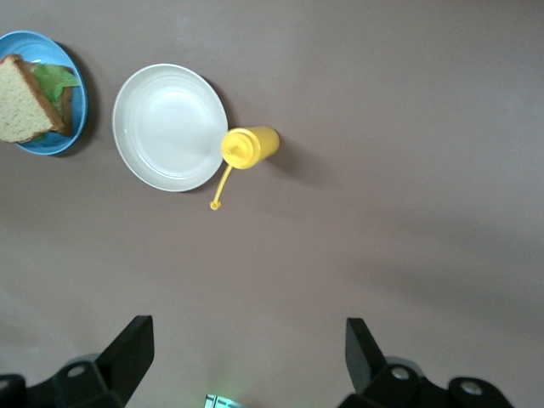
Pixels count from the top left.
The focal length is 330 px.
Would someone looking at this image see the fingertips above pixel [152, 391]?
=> yes
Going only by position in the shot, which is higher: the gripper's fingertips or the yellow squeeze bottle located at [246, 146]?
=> the yellow squeeze bottle located at [246, 146]
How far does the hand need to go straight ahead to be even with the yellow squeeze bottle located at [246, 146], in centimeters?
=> 21.9cm
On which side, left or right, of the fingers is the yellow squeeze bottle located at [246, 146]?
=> left
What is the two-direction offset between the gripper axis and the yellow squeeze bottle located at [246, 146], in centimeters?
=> 1.8cm to the left; 10.1cm up
